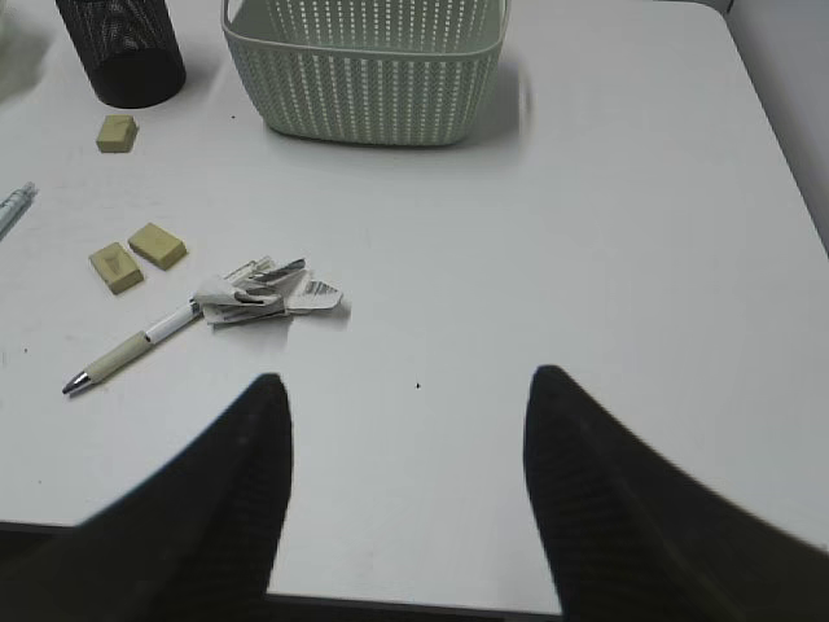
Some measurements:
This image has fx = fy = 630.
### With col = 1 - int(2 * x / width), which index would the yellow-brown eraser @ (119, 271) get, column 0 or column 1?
Column 1.

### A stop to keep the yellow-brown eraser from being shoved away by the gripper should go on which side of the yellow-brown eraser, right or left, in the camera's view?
Left.

